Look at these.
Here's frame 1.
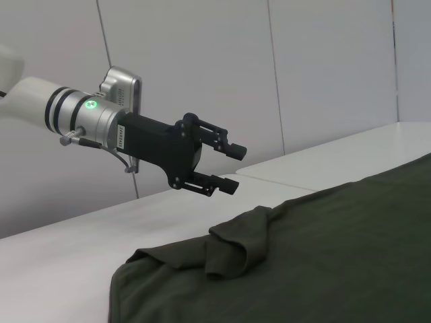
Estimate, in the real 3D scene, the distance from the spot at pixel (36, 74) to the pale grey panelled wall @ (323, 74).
Roughly 70.2 centimeters
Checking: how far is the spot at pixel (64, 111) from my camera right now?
Roughly 51.9 centimeters
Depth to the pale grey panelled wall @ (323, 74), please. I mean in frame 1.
Roughly 109.2 centimeters
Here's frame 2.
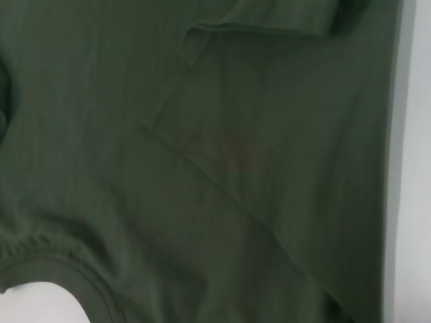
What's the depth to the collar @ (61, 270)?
Roughly 33.0 centimeters
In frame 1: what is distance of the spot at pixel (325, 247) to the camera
Roughly 47.4 centimeters
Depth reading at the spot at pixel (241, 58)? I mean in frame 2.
Roughly 26.7 centimeters
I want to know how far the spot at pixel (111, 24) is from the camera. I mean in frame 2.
Roughly 35.5 centimeters
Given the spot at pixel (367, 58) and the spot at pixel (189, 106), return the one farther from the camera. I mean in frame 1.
The spot at pixel (367, 58)
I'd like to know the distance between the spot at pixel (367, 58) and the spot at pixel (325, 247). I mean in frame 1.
Roughly 83.2 centimeters
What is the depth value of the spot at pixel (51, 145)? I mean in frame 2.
Roughly 36.9 centimeters
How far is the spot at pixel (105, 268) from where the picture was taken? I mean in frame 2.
Roughly 30.3 centimeters
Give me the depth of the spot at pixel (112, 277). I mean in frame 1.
Roughly 48.2 centimeters
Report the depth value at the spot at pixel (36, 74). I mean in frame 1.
Roughly 76.8 centimeters
